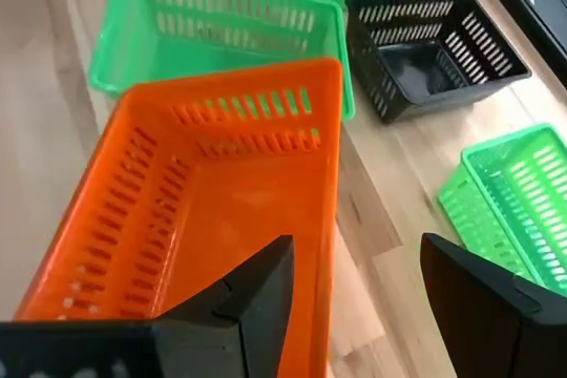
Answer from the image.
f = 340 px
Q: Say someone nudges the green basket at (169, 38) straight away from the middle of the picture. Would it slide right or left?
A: left
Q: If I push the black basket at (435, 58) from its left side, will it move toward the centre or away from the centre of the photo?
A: away from the centre
